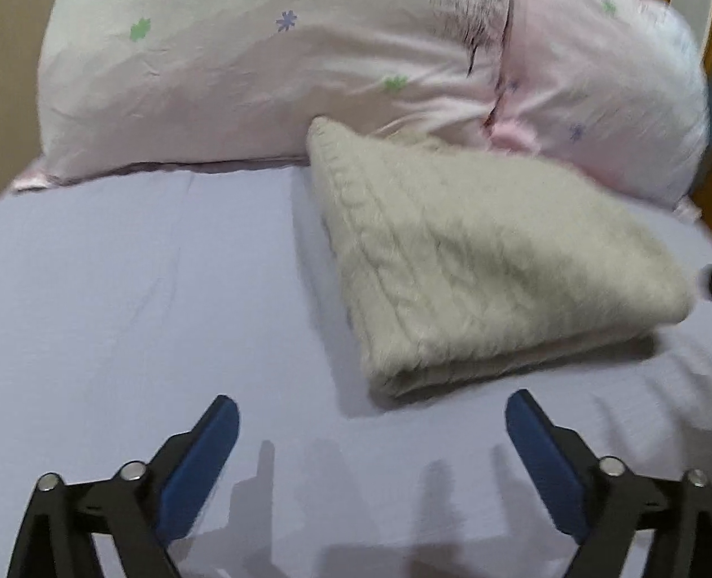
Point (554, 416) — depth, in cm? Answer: From where the picture was taken, point (554, 416) is about 13.9 centimeters away.
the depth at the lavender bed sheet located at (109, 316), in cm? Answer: The lavender bed sheet located at (109, 316) appears at a camera distance of 15.9 centimeters.
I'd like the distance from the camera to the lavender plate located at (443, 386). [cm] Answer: I can't see the lavender plate here.
